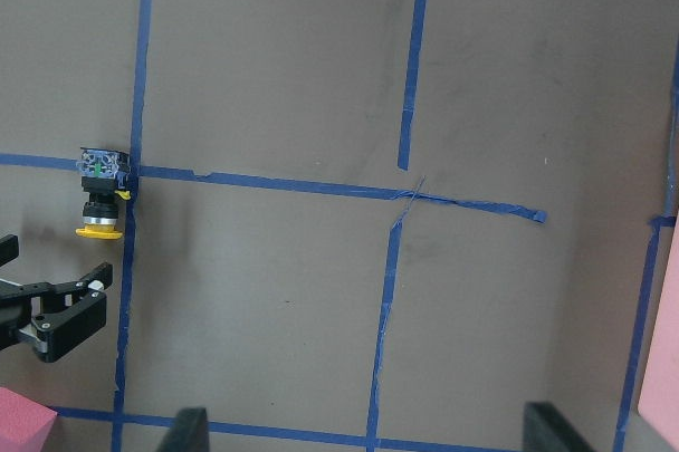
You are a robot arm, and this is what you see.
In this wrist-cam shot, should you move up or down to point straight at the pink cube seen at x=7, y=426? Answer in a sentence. In image space, the end effector points at the pink cube seen at x=7, y=426 after moving down.
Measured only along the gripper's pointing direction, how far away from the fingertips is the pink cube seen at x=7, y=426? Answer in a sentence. Measured along the approach axis, the fingertips are short of the pink cube seen at x=7, y=426 by 27.1 centimeters.
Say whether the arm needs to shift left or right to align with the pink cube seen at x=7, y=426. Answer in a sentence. For alignment with the pink cube seen at x=7, y=426, the direction of travel is left.
